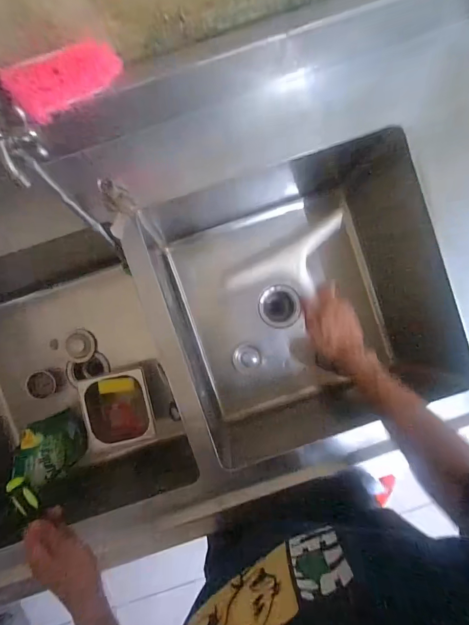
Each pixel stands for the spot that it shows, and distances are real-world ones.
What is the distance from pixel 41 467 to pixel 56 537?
1.311ft

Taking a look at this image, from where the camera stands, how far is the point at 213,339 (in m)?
1.313

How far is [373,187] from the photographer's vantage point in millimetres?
796

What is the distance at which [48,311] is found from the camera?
1.023 m

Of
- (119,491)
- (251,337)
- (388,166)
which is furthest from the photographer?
(251,337)

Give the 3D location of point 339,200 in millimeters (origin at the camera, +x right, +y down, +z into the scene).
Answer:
(267, -285, 932)

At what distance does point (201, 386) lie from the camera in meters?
0.864

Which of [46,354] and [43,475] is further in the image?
[46,354]

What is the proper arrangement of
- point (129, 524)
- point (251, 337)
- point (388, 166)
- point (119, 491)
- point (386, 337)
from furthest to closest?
point (251, 337)
point (386, 337)
point (119, 491)
point (388, 166)
point (129, 524)

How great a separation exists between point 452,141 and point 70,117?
637 millimetres

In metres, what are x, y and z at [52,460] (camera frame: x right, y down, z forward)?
(-0.417, 0.340, 0.770)

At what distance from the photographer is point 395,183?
2.343 feet

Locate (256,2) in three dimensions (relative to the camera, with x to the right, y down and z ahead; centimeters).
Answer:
(3.8, -54.3, 65.5)

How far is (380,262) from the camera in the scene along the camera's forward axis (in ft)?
2.881

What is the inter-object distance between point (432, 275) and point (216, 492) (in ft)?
1.942

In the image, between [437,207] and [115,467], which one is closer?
[437,207]

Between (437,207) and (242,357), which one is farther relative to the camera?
(242,357)

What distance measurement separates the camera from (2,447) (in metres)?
0.864

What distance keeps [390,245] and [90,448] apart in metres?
0.855

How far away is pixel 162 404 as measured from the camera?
82.6 cm

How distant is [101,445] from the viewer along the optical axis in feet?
2.763

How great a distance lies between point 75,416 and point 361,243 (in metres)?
0.846

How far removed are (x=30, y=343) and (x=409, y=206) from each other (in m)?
1.005
